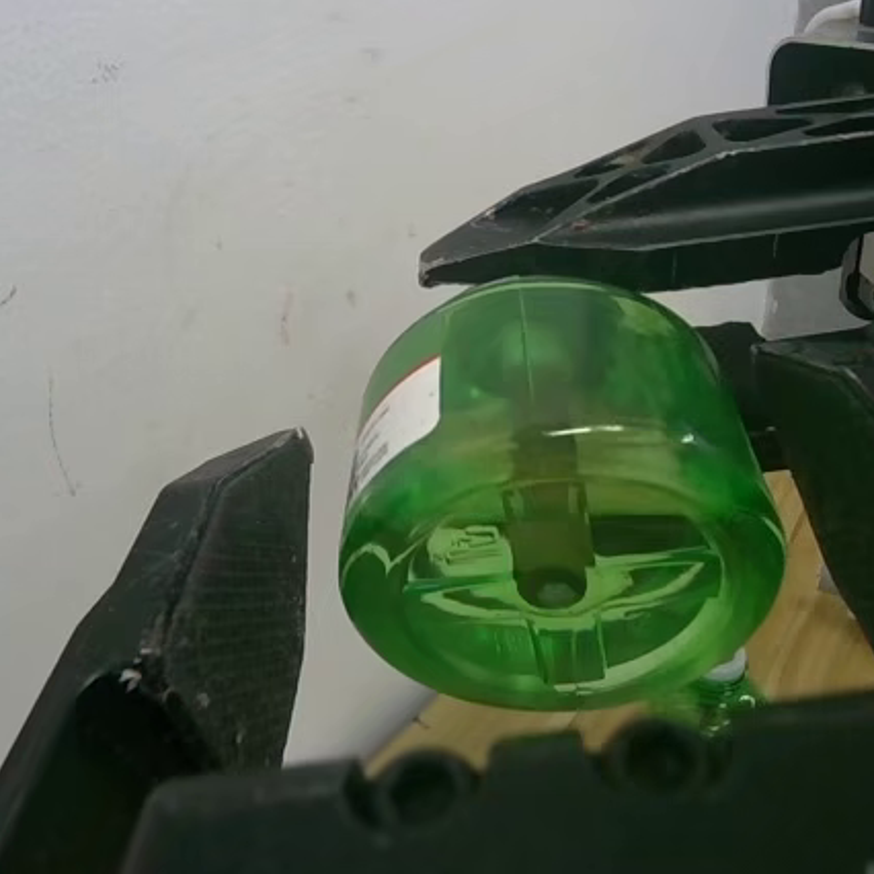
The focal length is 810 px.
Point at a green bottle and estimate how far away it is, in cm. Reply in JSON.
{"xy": [563, 544], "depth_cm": 9.0}
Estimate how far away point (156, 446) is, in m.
0.215
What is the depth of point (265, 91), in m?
0.215
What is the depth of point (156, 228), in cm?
19.9
